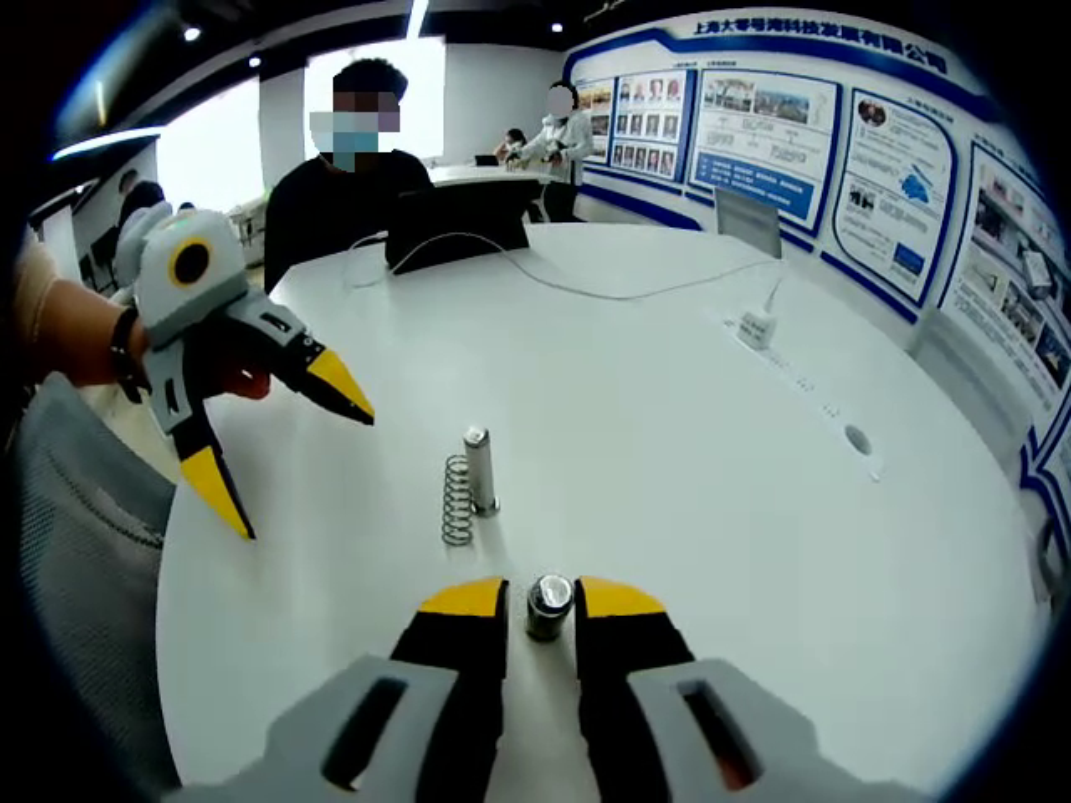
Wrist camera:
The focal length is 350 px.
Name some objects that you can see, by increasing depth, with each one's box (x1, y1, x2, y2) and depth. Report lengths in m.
- metal spring: [442, 455, 474, 545]; 0.193 m
- white power adapter: [736, 279, 781, 351]; 0.326 m
- black laptop: [385, 181, 534, 274]; 0.455 m
- gray mesh chair: [715, 187, 781, 259]; 1.126 m

